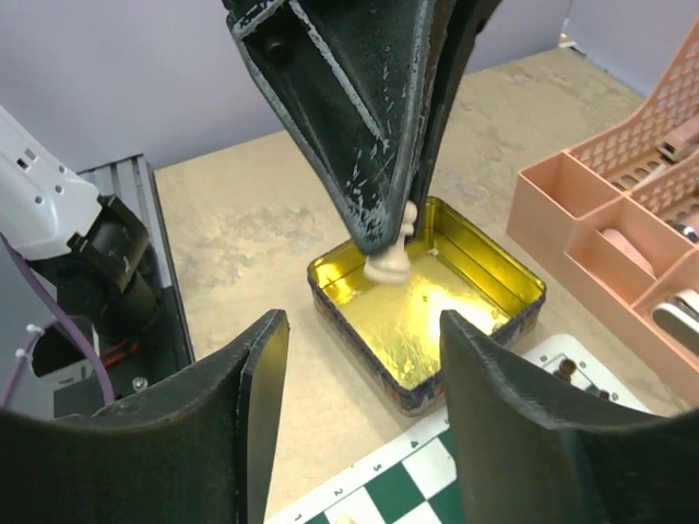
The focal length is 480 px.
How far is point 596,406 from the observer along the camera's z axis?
72mm

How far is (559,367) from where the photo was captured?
405 millimetres

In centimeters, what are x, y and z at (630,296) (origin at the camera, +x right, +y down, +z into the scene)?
(26.8, 3.3, 43.9)

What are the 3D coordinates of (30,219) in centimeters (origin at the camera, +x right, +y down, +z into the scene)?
(-23.7, -3.1, 35.8)

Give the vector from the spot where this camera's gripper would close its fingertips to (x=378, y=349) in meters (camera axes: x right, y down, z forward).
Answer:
(0.024, 0.068, 0.310)

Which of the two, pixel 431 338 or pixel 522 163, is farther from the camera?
pixel 522 163

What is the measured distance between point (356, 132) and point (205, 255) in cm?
45.8

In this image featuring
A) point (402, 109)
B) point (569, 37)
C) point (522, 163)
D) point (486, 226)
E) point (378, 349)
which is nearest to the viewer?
point (402, 109)

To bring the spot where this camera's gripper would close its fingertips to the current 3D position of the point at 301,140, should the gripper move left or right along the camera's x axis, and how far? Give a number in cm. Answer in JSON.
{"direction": "left", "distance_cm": 1.9}

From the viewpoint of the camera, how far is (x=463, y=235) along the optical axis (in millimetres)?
500

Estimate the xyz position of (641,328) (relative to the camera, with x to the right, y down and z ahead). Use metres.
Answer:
(0.261, 0.059, 0.411)

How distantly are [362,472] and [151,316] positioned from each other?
263 mm

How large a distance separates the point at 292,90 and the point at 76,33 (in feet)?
1.802

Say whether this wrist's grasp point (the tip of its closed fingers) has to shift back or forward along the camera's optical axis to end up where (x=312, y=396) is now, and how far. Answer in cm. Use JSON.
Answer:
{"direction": "forward", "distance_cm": 29.0}

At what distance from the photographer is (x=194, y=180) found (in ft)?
2.166

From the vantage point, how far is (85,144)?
65.9 cm

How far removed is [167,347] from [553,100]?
0.628 meters

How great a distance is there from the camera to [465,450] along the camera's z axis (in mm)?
112

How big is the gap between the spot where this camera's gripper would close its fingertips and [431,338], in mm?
325

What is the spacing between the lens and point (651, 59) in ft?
2.229

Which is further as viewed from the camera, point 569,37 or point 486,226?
point 569,37

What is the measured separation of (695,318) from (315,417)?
1.129 feet

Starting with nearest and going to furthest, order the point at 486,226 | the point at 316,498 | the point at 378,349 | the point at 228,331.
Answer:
the point at 316,498 < the point at 378,349 < the point at 228,331 < the point at 486,226

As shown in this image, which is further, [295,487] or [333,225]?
[333,225]

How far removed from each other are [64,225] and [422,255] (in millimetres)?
340

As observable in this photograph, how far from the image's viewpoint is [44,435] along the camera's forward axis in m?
0.044

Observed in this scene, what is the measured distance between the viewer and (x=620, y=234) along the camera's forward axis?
1.505 ft
